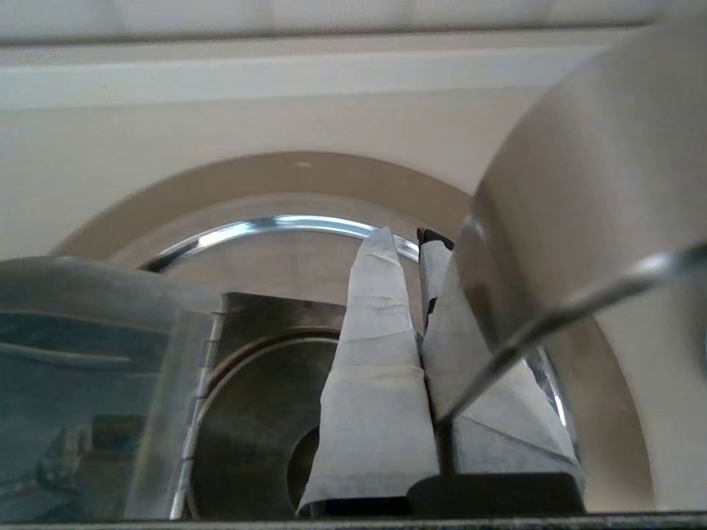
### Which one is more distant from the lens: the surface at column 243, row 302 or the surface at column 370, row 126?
the surface at column 370, row 126

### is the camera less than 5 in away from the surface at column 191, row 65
no

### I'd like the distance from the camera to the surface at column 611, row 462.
8.3 in

